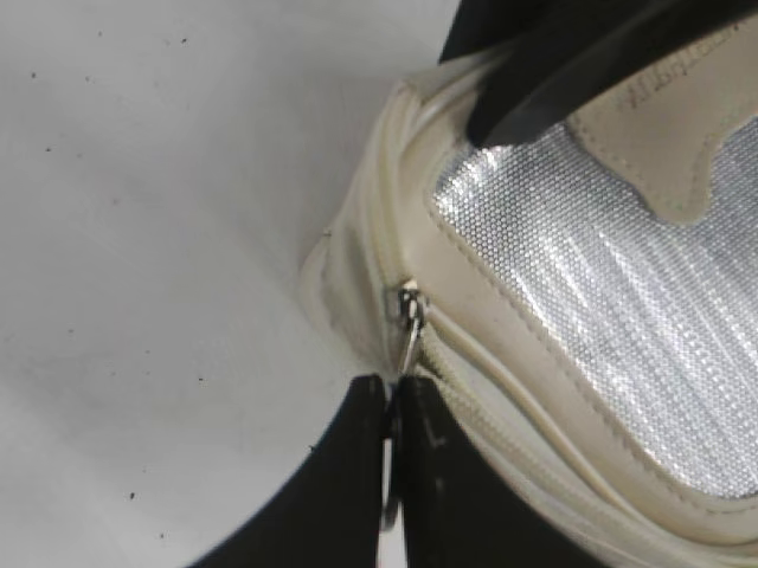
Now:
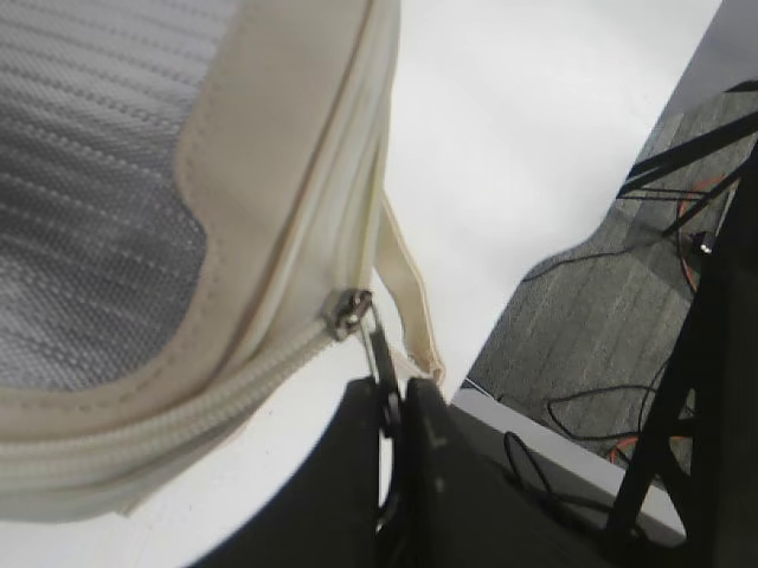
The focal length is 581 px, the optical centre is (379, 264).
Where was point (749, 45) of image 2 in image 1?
out of view
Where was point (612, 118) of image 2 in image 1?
out of view
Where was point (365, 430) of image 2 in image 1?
on the gripper
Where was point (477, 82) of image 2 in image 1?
out of view
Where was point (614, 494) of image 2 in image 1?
out of view
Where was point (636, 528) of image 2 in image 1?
out of view
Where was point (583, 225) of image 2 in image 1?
out of view
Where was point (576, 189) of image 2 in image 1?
out of view
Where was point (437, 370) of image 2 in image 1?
out of view
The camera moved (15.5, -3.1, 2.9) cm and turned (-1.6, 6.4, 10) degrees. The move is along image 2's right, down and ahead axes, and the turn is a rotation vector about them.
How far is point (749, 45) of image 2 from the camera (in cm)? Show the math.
Same point in image 1: out of view, so can't triangulate
Estimated depth ~ 92.7 cm
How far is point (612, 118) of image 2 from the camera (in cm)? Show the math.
Same point in image 1: out of view, so can't triangulate
Estimated depth ~ 37.4 cm
